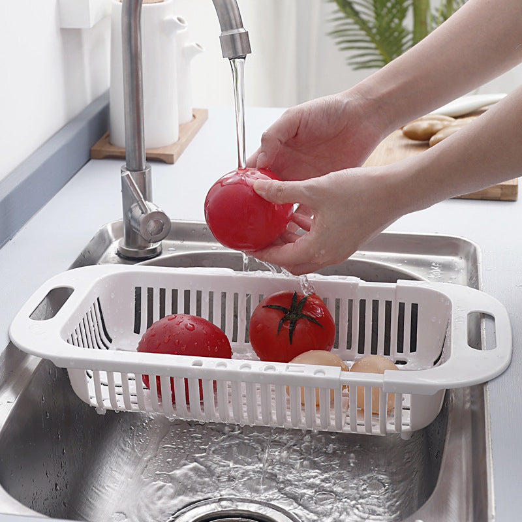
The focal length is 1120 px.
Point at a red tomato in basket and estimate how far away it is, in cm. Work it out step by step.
Position in the image: (184, 342)
Edge pixels: (138, 348), (226, 337)
Span in the image = sqrt((226 - 138)^2 + (348 - 337)^2) = 89 px
Real span: about 7.6 cm
Depth = focal length * real span / span in the image = 1120 * 7.6 / 89 = 95.6 cm
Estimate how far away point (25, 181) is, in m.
1.132
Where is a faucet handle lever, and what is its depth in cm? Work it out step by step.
Position in the image: (145, 213)
Edge pixels: (121, 172), (160, 240)
Span in the image = sqrt((160 - 121)^2 + (240 - 172)^2) = 78 px
Real span: about 7.5 cm
Depth = focal length * real span / span in the image = 1120 * 7.5 / 78 = 107.7 cm
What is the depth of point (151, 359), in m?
0.868
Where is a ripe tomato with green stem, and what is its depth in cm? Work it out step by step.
Position in the image: (290, 326)
Edge pixels: (248, 333), (333, 318)
Span in the image = sqrt((333 - 248)^2 + (333 - 318)^2) = 86 px
Real span: about 7.4 cm
Depth = focal length * real span / span in the image = 1120 * 7.4 / 86 = 96.4 cm
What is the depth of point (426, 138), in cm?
137.1
